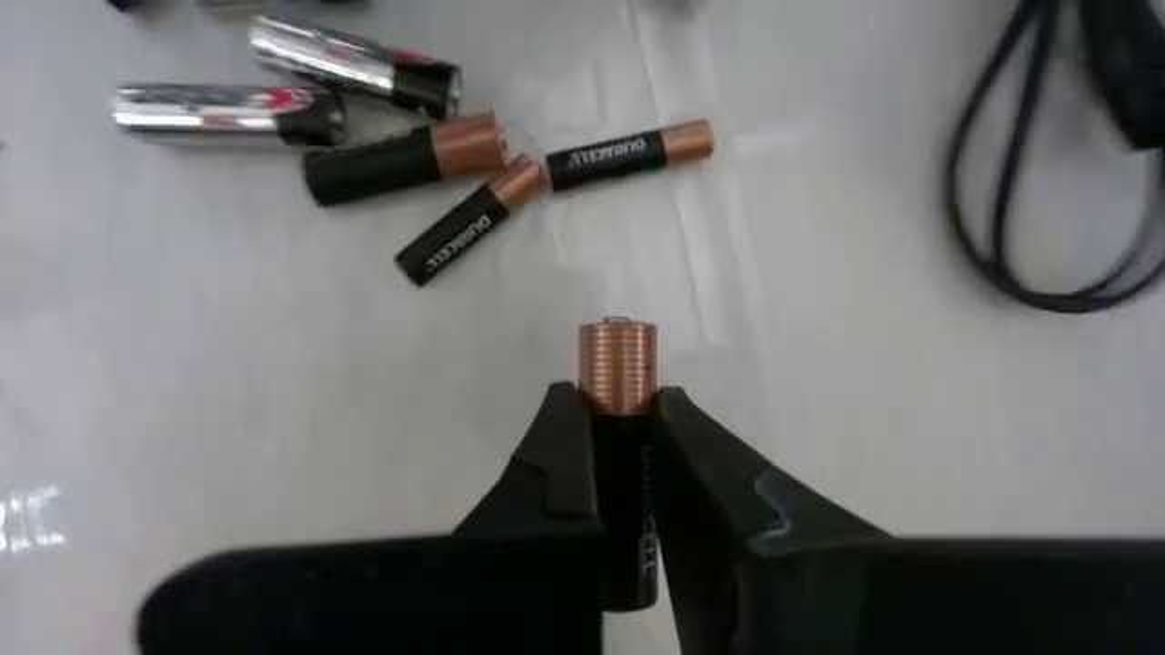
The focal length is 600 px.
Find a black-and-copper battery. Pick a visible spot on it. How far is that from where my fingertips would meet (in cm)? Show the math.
Where the fingertips would meet: at (637, 428), depth ≈ 10.9 cm
Black-and-copper battery: at (612, 372), depth ≈ 9.9 cm
Ahead = object depth − fingertip depth = 9.9 − 10.9 = -1.0 cm
Right of the fingertips ≈ -0.5 cm
Down from the fingertips ≈ -1.1 cm
Distance = √(ahead² + right² + down²) = √((-1.0)² + (-0.5)² + (-1.1)²) = 1.6 cm
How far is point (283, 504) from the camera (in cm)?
15.0
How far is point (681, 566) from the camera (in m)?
0.082
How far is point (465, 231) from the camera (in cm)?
14.3
